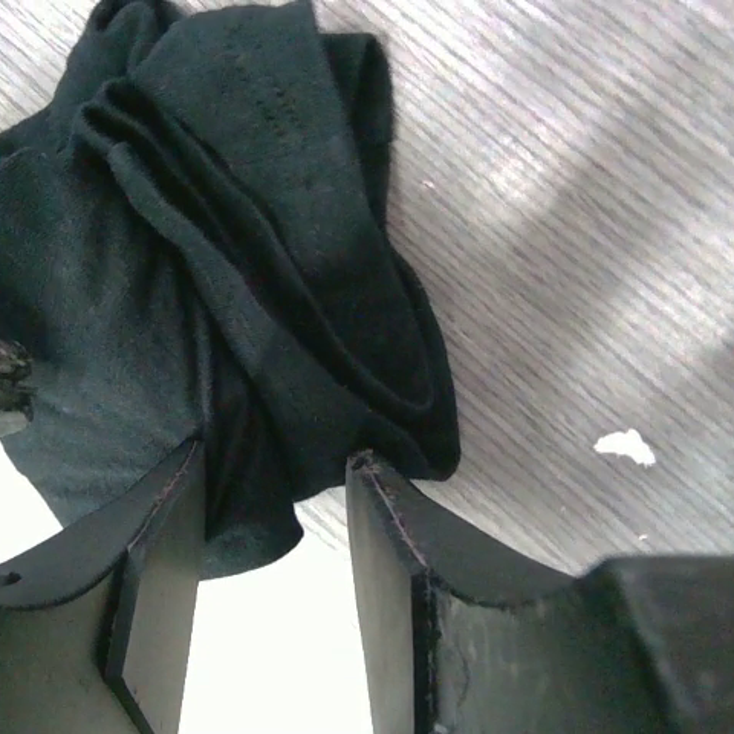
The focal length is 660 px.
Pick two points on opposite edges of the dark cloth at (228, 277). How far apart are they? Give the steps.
Physical span ≈ 10.9 cm
Edges: (10, 457), (389, 145)
Span in pixels = √((389 − 10)² + (457 − 145)²) = 491 px
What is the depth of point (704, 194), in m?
0.108
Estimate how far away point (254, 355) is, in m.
0.131
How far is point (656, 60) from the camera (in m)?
0.105
